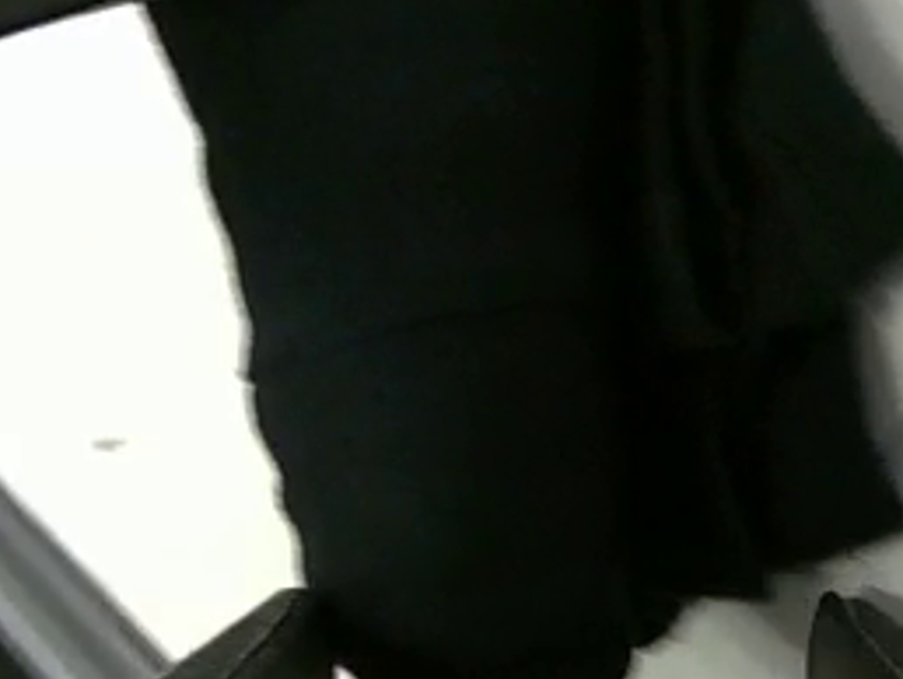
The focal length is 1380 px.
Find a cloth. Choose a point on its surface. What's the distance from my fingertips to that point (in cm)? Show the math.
Where the fingertips would meet: pixel (546, 603), depth ≈ 14.9 cm
Cloth: pixel (561, 197), depth ≈ 13.4 cm
Forward = object depth - fingertip depth = 13.4 - 14.9 = -1.5 cm
Right of the fingertips ≈ 0.2 cm
Down from the fingertips ≈ -4.1 cm
Total distance = sqrt(forward^2 + right^2 + down^2) = sqrt((-1.5)^2 + 0.2^2 + (-4.1)^2) = 4.4 cm
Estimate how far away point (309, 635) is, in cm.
13.9
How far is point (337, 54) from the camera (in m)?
0.128
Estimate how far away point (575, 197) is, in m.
0.134
